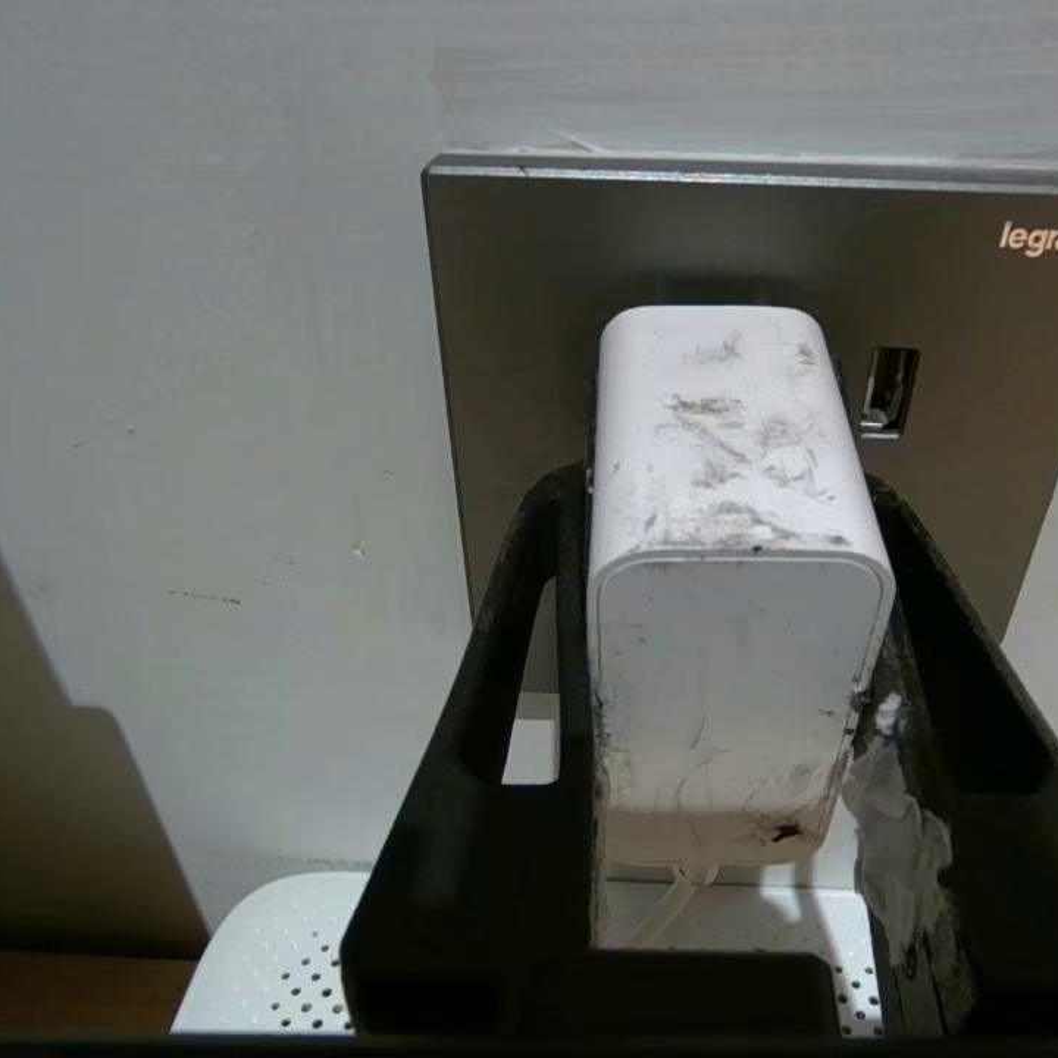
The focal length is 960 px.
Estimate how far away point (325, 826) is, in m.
0.219
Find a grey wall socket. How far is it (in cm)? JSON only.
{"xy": [1013, 366], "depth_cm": 13.0}
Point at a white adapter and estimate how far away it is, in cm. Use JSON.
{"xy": [733, 588], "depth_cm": 9.3}
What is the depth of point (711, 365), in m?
0.113
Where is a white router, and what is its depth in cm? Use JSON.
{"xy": [278, 963], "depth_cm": 21.1}
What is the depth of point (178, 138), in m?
0.130
